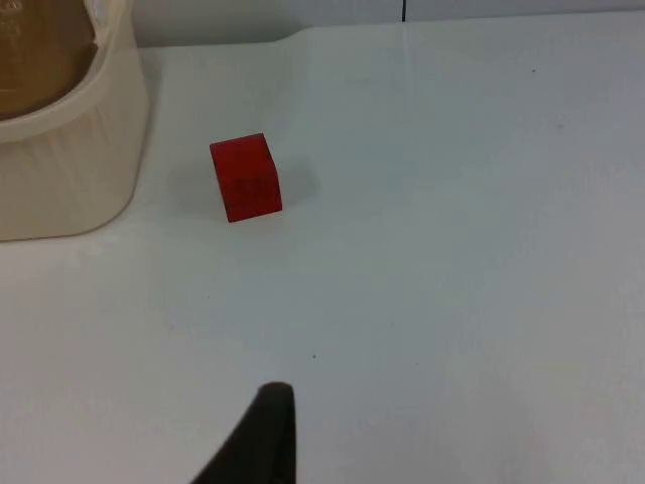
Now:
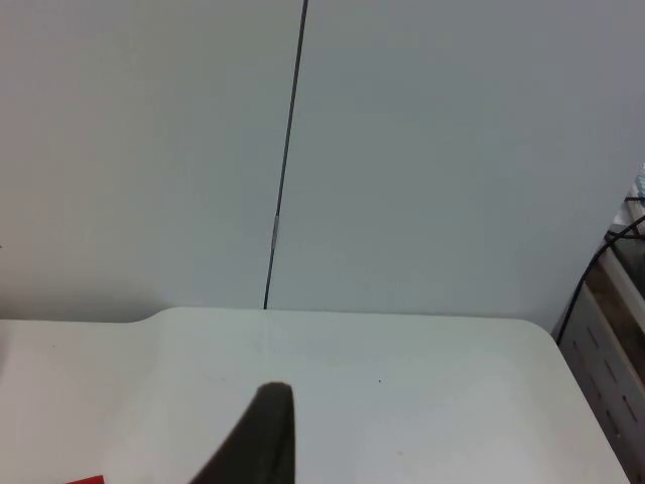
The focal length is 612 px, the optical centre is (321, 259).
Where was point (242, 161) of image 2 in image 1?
out of view
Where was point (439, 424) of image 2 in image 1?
[603, 101]
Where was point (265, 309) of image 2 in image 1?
[403, 21]
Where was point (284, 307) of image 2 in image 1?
[423, 18]
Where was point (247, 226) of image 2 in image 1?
out of view
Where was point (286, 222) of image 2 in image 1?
out of view
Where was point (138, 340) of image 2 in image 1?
[278, 55]
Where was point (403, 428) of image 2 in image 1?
[561, 106]
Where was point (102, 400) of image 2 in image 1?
[251, 101]
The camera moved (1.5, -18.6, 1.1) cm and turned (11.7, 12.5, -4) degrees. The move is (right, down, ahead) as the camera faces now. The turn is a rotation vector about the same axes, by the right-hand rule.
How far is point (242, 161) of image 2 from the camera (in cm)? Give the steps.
Same point in image 1: out of view, so can't triangulate
Estimated depth: about 61.1 cm
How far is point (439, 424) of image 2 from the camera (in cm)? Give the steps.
Same point in image 1: (603, 101)
Lens distortion: small
Corrected for the turn = (603, 101) rotated by (-11.7, -12.5, 4) degrees = (453, 250)
Parallax in y = 250 - 424 = -174 px
Pixels from centre = 250 - 259 = -9 px
Depth = (focal length * move down - pixels from centre * move ahead) / parallax = (612 * (-18.6) - (-9) * 1.1) / (-174) = (-11383.2 - (-9.9)) / (-174) = -11373.3 / (-174) = 65.4 cm
